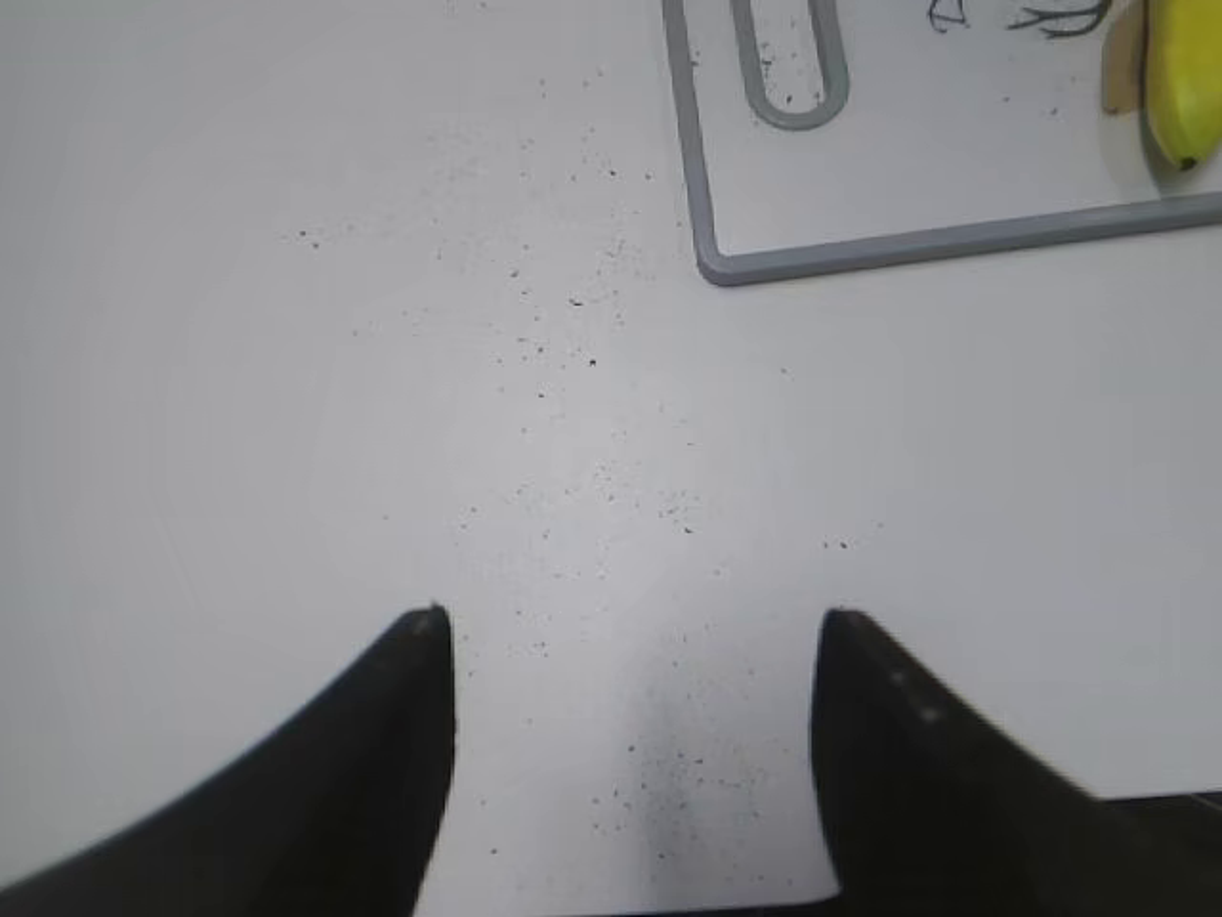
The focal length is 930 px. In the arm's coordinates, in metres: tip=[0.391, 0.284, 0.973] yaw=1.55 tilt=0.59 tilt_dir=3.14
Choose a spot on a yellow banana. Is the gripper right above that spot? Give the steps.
Yellow banana: at (1177, 113)
Spot straight below the gripper: (630, 663)
Error right in the image ≈ 0.188 m
Error up in the image ≈ 0.190 m
Image right, in the arm's axes = (cos(yaw), sin(yaw)) = (cos(1.55), sin(1.55)) = (0.021, 1.000)
Image up, in the arm's axes = (-sin(yaw), cos(yaw)) = (-1.000, 0.021)
Move = error right × image right + error up × image up = 0.188 × (0.021, 1.000) + 0.190 × (-1.000, 0.021) = (-0.186, 0.192) m
Goal = tip + move = (0.391, 0.284) + (-0.186, 0.192) = (0.205, 0.476) m
Length of the move = √((-0.186)² + 0.192²) = 0.267 m
Lined up (within 0.02 m)? 0.267 ≥ 0.02, so no
